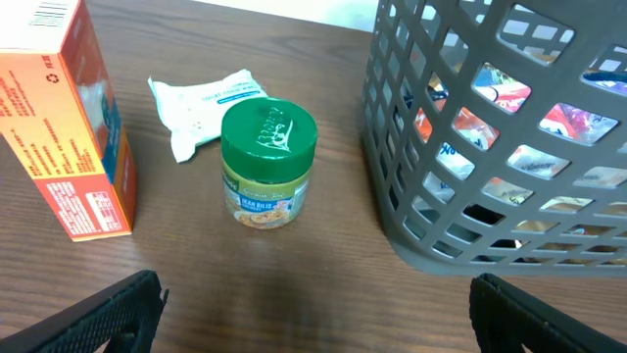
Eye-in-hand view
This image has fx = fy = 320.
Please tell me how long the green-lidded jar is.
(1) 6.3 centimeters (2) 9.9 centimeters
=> 2
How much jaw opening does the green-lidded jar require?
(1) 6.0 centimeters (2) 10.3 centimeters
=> 1
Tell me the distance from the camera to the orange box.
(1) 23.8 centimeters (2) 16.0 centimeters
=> 2
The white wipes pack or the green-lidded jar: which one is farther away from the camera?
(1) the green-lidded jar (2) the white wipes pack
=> 2
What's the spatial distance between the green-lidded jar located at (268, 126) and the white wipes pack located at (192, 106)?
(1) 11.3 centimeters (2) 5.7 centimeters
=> 1
